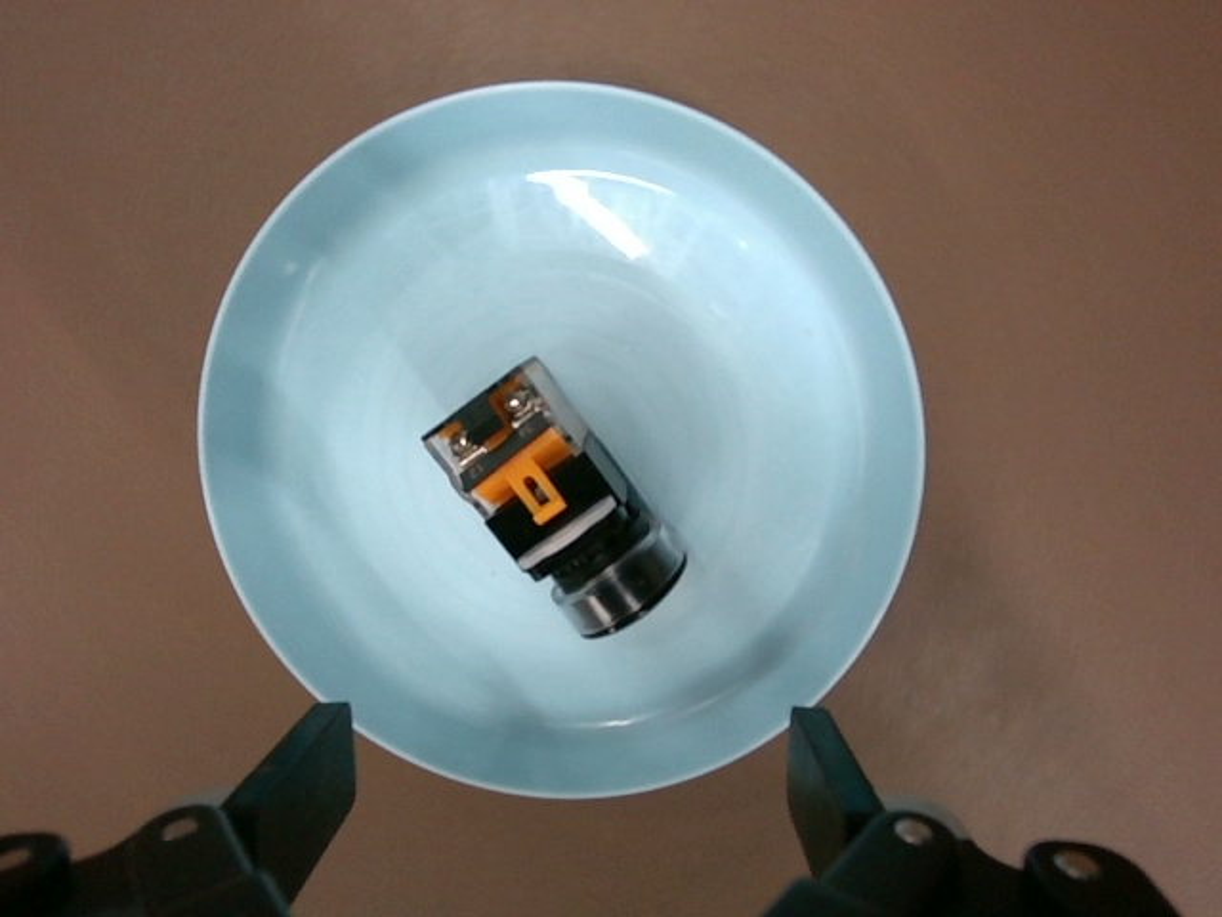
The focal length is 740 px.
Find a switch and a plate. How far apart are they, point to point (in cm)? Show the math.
Switch: at (554, 503), depth ≈ 17.3 cm
Plate: at (289, 384), depth ≈ 20.0 cm
Gap across the image ≈ 8.0 cm
Depth gap = 20.0 − 17.3 = 2.7 cm
Total distance = √(gap across the image² + depth gap²) = √(8.0² + 2.7²) = 8.4 cm
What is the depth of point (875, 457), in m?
0.190
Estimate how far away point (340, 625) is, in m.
0.212
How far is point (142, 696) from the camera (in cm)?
23.0
